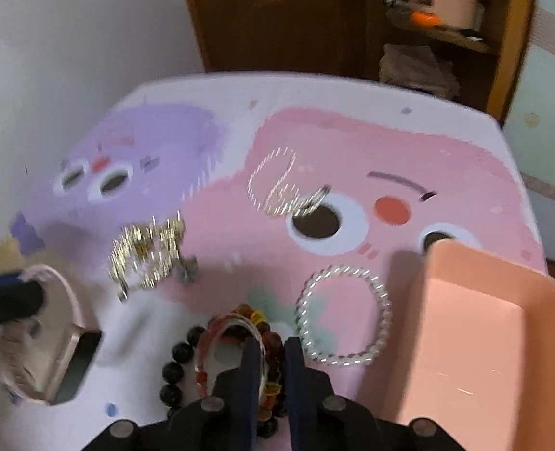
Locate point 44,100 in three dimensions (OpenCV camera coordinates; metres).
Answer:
(-0.733, -0.439, 0.664)

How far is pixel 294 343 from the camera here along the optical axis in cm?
10.5

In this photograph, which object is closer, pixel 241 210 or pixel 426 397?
pixel 426 397

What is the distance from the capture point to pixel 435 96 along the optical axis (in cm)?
88.5

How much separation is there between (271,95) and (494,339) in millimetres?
401

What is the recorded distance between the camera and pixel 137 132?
390 mm

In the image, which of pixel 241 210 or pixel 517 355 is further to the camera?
pixel 241 210

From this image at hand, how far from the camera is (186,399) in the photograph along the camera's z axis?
16.0cm

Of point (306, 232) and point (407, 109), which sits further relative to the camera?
point (407, 109)

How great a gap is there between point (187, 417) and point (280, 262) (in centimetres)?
16.5

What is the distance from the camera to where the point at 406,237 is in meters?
0.23

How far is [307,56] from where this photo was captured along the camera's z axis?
4.190ft

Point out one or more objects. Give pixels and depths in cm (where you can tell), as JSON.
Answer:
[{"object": "pearl bracelet", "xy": [342, 318]}, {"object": "pink tray", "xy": [496, 362], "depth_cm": 15.1}, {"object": "dark bead bracelet", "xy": [178, 371]}, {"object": "thin clear-and-amber bangle", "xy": [231, 328]}]

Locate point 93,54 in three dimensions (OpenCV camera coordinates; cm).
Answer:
(-64.9, -65.7, 78.9)

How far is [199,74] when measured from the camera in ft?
4.72

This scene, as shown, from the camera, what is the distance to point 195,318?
7.82 inches

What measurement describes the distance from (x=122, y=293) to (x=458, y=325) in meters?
0.27

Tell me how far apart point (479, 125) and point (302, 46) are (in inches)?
45.52
